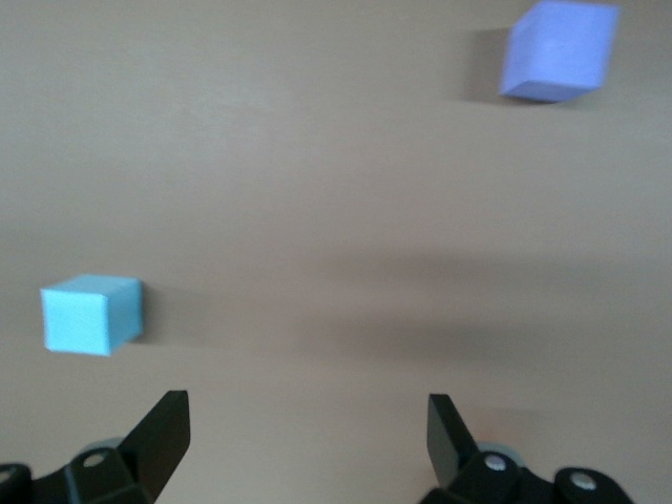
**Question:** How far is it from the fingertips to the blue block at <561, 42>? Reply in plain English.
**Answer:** Roughly 0.332 m.

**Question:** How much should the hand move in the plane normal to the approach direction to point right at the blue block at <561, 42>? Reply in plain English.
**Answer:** It's 0.189 m right and 0.208 m up in the gripper's frame.

